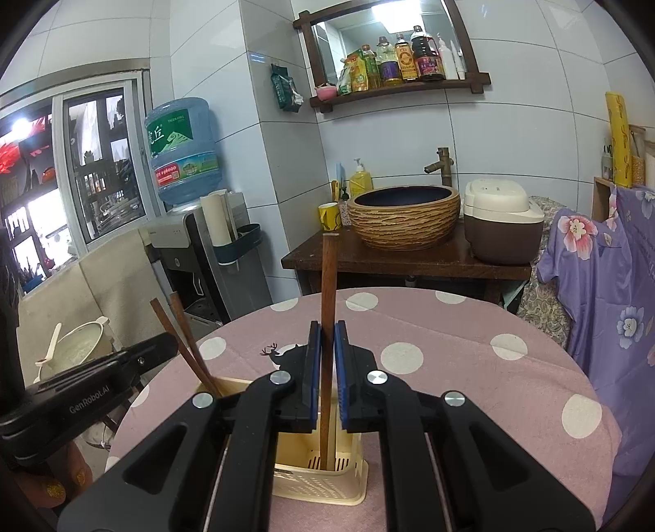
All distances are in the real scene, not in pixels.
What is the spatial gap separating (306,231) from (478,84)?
0.929 m

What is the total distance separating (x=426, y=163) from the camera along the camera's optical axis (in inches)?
36.38

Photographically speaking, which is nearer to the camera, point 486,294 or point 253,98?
point 486,294

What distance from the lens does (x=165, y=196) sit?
2.479 feet

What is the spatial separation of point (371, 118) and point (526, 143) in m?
0.671

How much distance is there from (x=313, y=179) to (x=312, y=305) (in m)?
0.661

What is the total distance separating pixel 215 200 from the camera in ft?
2.267

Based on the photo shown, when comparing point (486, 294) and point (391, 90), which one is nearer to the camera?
point (486, 294)

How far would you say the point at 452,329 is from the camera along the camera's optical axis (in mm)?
396

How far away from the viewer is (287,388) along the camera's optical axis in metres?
0.075

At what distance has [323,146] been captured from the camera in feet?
3.568

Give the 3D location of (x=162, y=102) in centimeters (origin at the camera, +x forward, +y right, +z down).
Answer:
(79.6, -75.6, -75.1)

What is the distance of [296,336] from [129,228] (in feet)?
2.862

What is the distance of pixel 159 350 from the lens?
0.131m

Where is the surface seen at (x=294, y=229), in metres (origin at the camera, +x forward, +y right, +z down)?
(0.947, -0.120, -0.137)

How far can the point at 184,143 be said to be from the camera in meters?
0.675

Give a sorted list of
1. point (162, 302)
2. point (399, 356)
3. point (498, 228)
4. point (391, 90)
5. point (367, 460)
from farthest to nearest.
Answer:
1. point (162, 302)
2. point (391, 90)
3. point (498, 228)
4. point (399, 356)
5. point (367, 460)
